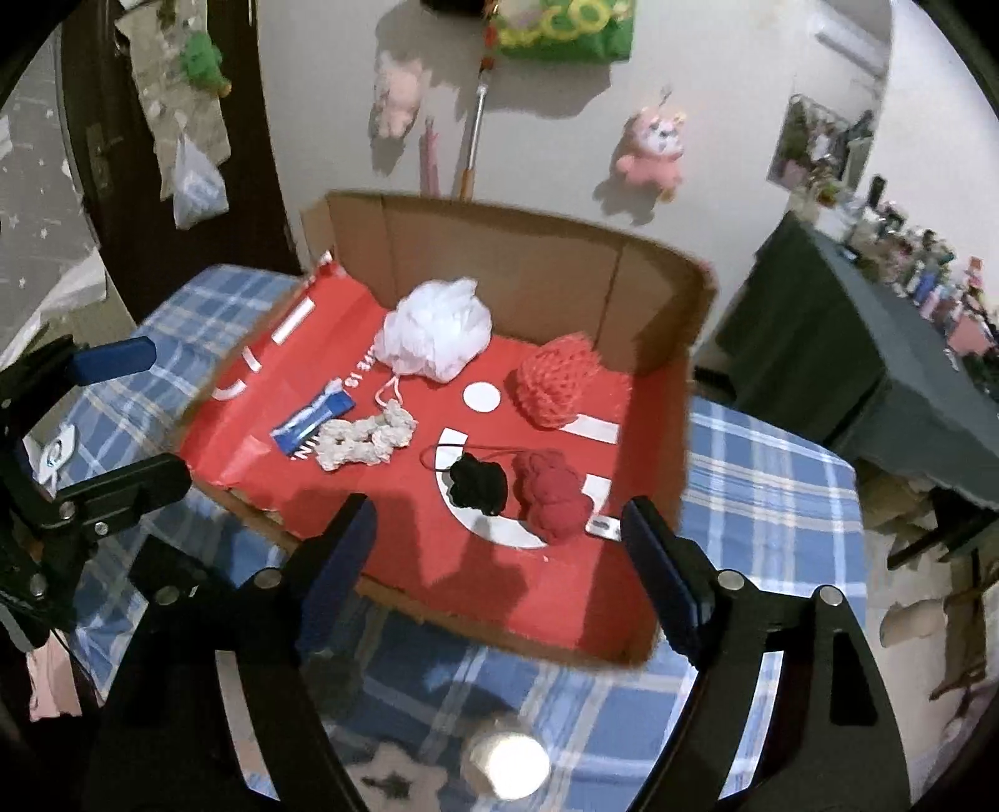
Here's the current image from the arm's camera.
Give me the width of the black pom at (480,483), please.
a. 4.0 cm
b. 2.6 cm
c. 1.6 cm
a. 4.0 cm
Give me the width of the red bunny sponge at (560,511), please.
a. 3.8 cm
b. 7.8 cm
a. 3.8 cm
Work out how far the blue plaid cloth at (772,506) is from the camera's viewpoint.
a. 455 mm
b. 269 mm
b. 269 mm
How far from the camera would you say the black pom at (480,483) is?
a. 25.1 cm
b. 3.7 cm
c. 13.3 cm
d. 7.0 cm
a. 25.1 cm
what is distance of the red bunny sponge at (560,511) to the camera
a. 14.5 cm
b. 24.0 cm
b. 24.0 cm
